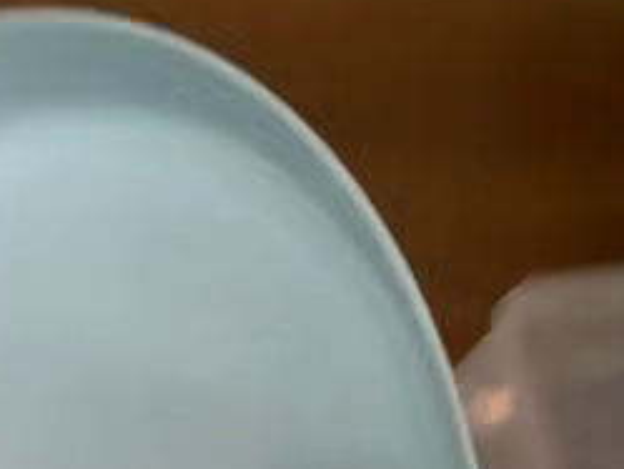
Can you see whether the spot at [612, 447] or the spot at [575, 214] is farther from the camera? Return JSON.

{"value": "spot at [575, 214]"}

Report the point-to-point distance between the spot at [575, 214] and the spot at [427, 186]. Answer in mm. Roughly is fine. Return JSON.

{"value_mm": 96}

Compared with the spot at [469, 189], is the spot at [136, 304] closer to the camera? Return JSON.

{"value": true}

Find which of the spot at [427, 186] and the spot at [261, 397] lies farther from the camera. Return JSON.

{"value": "spot at [427, 186]"}

